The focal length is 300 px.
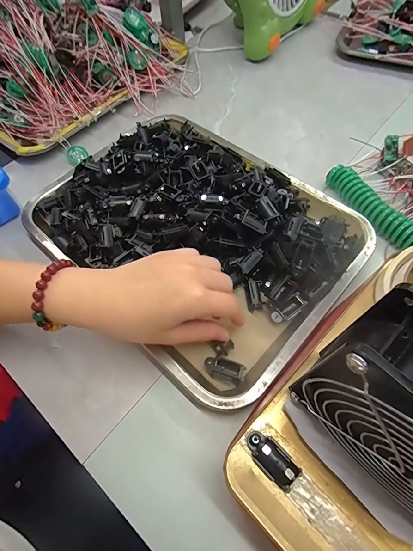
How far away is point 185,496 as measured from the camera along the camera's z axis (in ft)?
0.82

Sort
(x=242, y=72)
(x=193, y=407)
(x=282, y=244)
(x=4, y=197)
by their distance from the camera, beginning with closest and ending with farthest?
(x=193, y=407) → (x=282, y=244) → (x=4, y=197) → (x=242, y=72)

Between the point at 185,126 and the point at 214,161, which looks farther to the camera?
the point at 185,126

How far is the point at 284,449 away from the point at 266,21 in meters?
0.59

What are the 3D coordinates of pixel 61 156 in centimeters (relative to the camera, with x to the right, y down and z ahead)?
(-20.8, -17.0, 43.7)

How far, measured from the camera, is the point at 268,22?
1.593 ft

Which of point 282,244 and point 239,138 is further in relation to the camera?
point 239,138

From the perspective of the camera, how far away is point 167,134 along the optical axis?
1.325 ft

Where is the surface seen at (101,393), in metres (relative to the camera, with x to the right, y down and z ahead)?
(-0.098, 0.111, 0.286)

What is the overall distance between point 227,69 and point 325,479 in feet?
1.96

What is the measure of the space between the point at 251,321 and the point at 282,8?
20.92 inches

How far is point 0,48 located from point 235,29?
0.43 metres

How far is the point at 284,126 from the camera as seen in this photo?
1.478ft

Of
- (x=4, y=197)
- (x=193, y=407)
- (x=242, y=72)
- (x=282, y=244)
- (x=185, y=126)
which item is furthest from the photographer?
(x=242, y=72)

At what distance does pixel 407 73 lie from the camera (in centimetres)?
49.3

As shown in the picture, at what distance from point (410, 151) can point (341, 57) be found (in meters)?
0.29

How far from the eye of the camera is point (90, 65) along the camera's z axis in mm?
461

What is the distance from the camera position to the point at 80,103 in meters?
0.48

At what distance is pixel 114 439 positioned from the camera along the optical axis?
26.5cm

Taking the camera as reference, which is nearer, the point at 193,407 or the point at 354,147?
the point at 193,407

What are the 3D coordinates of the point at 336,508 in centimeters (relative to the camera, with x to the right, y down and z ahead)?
(7.8, 14.0, 18.3)

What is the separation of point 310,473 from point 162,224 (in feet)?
0.81

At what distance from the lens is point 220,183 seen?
1.099ft
